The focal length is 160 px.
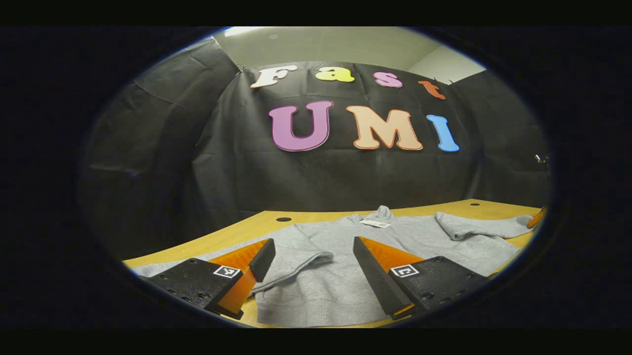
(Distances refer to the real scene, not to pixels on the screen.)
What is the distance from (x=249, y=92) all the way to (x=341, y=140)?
591 mm

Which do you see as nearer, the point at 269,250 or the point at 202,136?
the point at 269,250

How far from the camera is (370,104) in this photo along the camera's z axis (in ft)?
2.123

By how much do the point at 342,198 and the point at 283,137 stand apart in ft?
1.304

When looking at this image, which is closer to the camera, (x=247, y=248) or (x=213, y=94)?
(x=247, y=248)

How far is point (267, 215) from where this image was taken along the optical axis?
602 mm

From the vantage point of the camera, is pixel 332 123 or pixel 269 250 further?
pixel 332 123

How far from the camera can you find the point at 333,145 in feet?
2.130

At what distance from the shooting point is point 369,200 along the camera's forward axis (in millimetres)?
642

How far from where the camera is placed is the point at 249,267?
8.4 cm

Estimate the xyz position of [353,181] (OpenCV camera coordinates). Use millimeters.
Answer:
(158, 2, 655)

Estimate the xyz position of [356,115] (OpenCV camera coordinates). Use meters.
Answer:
(0.182, -0.336, 0.638)

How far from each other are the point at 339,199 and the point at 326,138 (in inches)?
11.97

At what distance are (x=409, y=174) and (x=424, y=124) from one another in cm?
32.4

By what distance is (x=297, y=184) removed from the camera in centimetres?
66.9

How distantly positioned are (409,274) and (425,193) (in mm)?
671

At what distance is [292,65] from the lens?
0.693 m

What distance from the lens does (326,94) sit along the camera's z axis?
670 mm

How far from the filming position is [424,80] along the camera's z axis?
652mm

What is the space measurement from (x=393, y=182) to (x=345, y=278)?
55.2cm

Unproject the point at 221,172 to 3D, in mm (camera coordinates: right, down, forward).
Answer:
(-438, -45, 638)
